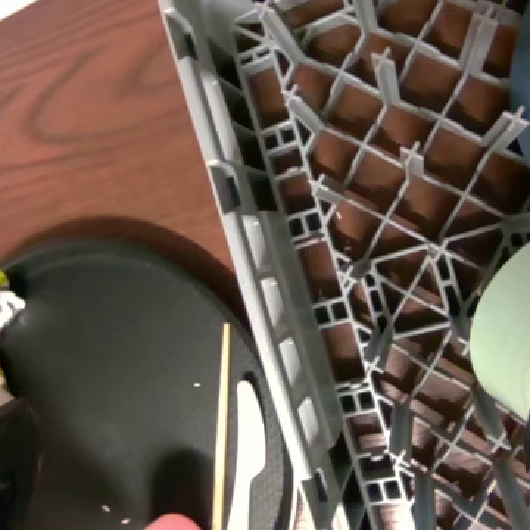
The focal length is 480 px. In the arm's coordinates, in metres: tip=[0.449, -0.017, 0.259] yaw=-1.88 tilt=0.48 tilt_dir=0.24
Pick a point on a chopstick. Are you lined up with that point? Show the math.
Chopstick: pixel (225, 329)
Spot straight below the gripper: (377, 304)
Offset right in the image ≈ -0.118 m
Offset up in the image ≈ -0.024 m
Image right, in the arm's axes = (cos(yaw), sin(yaw)) = (cos(-1.88), sin(-1.88)) = (-0.304, -0.953)
Image up, in the arm's axes = (-sin(yaw), cos(yaw)) = (0.953, -0.304)
Move = offset right × image right + offset up × image up = -0.118 × (-0.304, -0.953) + (-0.024) × (0.953, -0.304) = (0.013, 0.120) m
Target = tip + move = (0.449, -0.017) + (0.013, 0.120) = (0.462, 0.103) m
Length of the move = √(0.013² + 0.120²) = 0.121 m
Lined up (within 0.02 m)? 0.121 ≥ 0.02, so no
